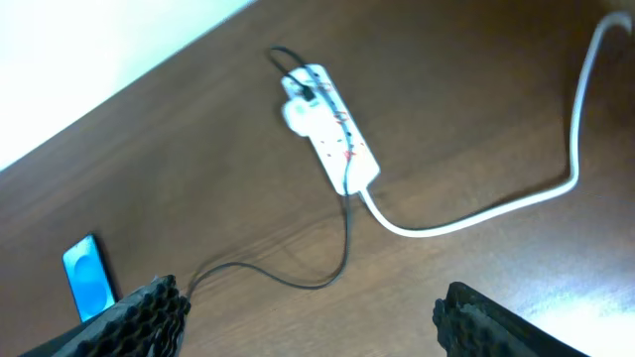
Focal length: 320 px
In the gripper's forward direction, the gap from the tips to the socket measures 36.6 centimeters.
The left-right offset of the socket with respect to the end effector is 0.6 centimeters left.
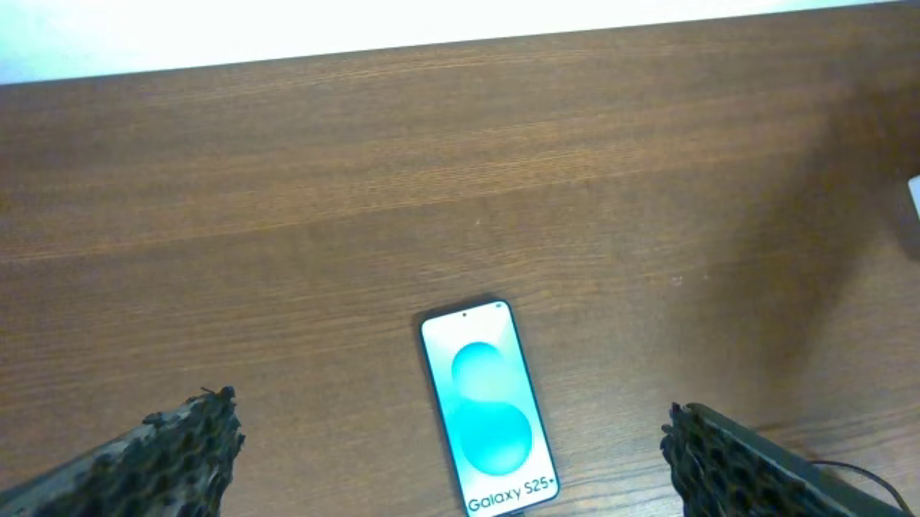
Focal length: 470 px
In the gripper's forward direction, the gap from the tips to the phone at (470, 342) measures 23.2 centimeters.
The left-right offset of the phone with respect to the end effector is 0.8 centimeters right.
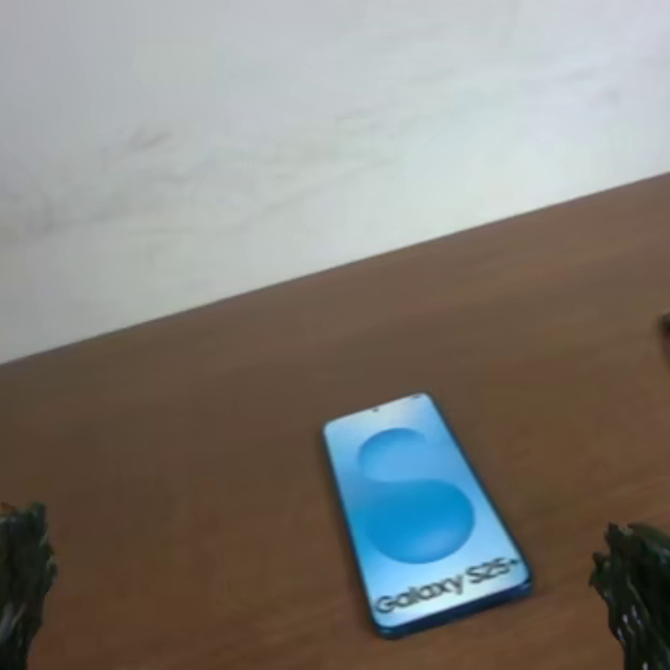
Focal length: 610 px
In the gripper's forward direction, the gap from the tips to the phone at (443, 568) measures 13.6 centimeters.
The left-right offset of the phone with respect to the end effector is 5.1 centimeters right.
